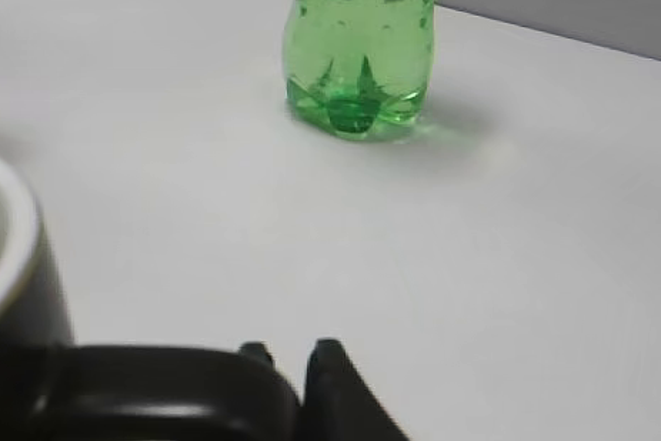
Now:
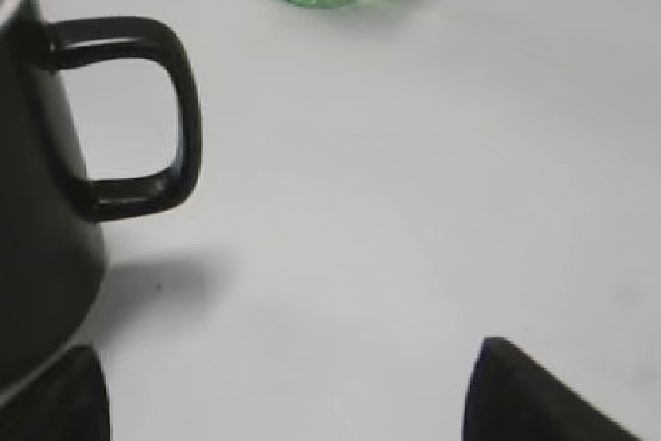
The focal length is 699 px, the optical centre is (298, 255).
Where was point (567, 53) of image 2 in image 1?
out of view
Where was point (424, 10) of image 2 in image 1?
[493, 142]
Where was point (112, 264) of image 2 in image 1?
out of view
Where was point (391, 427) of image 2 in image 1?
out of view
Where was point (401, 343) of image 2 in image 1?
out of view
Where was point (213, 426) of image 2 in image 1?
out of view
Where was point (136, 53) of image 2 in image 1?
moved
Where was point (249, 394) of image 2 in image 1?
out of view
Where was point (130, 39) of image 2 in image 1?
moved
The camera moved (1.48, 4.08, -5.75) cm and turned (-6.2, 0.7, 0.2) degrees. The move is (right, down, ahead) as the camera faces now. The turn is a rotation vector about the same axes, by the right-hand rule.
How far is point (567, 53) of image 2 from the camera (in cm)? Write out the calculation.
Same point in image 1: out of view, so can't triangulate
Depth by eye ≈ 31.8 cm
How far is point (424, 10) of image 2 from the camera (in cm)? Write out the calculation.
Same point in image 1: (493, 142)
Lens distortion: small
Without the rotation = (493, 142) rotated by (6.2, -0.7, -0.2) degrees = (488, 63)
Parallax in x = 488 − 424 = 64 px
Pixels from centre = 488 − 298 = 190 px
Depth = (focal length × move right − pixels from centre × move ahead) / parallax = (699 × 1.48 − 190 × (-5.75)) / 64 = (1034.52 − (-1092.5)) / 64 = 2127.02 / 64 = 33.2 cm
